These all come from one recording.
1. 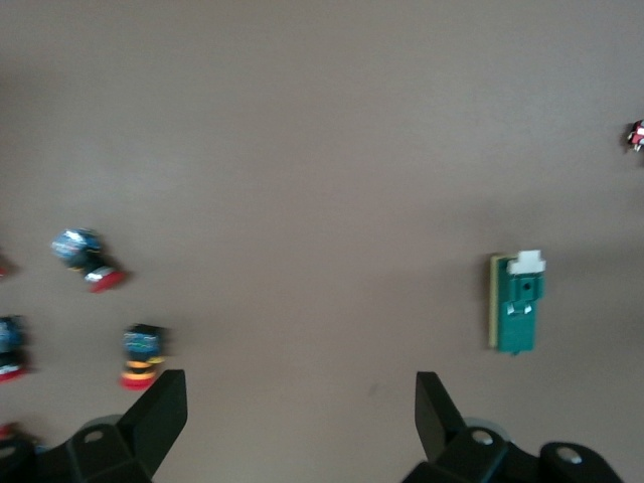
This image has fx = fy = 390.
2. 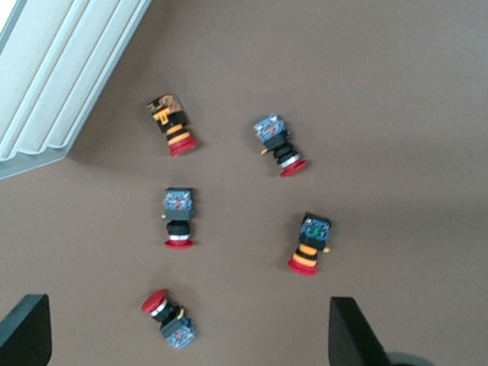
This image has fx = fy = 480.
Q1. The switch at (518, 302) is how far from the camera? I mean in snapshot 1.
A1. ~47.3 centimeters.

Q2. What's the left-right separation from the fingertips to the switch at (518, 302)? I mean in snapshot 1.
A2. 24.6 centimeters to the right.

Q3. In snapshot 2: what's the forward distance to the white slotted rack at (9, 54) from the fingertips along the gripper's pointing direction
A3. ~22.3 centimeters.

